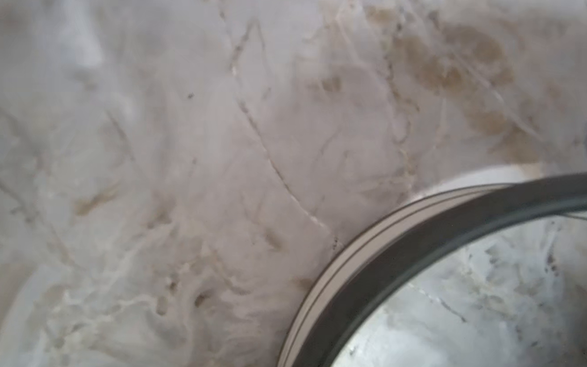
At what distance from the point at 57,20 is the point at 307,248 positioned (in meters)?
0.09

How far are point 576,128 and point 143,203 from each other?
0.14m

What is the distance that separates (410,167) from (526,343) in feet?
0.26

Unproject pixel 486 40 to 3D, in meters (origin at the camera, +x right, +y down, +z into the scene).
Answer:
(0.056, -0.038, 0.097)

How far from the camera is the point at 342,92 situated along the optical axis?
0.09 m

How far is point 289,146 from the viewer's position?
0.295 feet

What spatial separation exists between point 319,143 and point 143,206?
5.3cm

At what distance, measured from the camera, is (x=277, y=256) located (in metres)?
0.09

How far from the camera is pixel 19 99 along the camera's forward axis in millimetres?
79

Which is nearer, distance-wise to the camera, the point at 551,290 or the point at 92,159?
the point at 92,159

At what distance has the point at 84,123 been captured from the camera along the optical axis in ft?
0.27

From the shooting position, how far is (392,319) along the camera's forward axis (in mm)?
98

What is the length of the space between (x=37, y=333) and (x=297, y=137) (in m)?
0.09

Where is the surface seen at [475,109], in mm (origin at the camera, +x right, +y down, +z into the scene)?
(55, -20, 98)

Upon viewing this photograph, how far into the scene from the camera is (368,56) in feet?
0.30

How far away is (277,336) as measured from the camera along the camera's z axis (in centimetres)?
9.2

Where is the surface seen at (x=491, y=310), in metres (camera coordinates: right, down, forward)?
(0.070, 0.042, 0.103)

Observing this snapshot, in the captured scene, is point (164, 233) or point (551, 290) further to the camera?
point (551, 290)

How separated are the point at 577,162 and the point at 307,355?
109mm

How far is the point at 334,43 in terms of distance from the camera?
9.0cm
